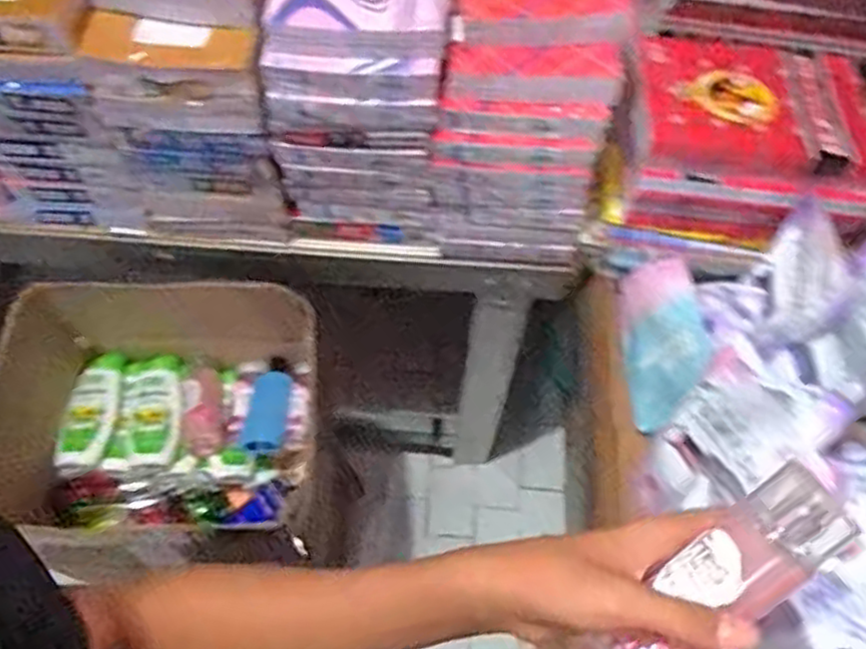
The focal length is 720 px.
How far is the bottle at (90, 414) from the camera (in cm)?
95.5
